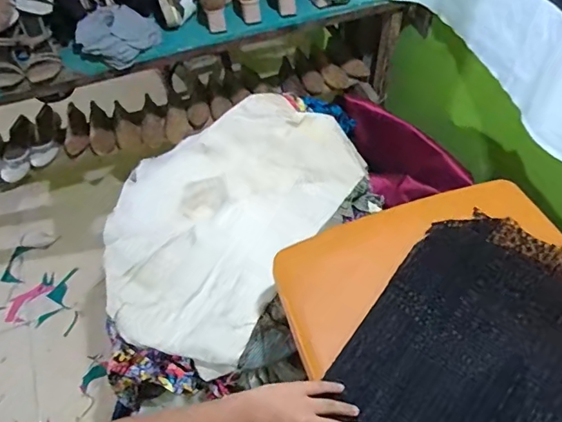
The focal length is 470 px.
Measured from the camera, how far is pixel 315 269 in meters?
0.77

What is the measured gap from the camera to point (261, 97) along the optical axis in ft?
3.81

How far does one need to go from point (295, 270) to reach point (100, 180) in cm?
144.4

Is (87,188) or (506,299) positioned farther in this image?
(87,188)

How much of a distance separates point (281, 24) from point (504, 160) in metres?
0.77

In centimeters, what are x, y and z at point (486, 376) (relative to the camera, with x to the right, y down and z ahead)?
(26.9, 21.6, 59.4)

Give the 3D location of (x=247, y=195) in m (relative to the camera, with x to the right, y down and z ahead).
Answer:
(-0.067, -0.029, 0.975)

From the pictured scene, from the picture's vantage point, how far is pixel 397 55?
1667 mm

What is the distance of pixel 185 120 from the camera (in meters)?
1.78

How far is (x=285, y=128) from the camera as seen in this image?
1101mm

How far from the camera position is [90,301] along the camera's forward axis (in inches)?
62.18

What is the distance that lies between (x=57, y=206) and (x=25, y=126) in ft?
1.18

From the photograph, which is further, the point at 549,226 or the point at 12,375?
the point at 12,375

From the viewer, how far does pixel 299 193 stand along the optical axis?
98.8cm

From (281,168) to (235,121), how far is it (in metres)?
0.17

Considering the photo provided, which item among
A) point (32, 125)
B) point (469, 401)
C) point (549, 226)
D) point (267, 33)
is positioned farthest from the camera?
point (32, 125)

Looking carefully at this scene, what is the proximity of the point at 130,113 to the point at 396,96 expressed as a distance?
96.4 centimetres

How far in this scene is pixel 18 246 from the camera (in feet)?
5.71

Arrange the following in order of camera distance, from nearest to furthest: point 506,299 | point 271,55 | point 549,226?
point 506,299
point 549,226
point 271,55

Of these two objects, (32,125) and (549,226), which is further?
(32,125)

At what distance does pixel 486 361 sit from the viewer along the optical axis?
0.60 meters

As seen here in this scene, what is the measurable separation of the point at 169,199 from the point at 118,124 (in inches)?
32.70

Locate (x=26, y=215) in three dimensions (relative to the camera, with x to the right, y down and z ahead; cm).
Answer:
(-94.9, 2.3, 182.4)
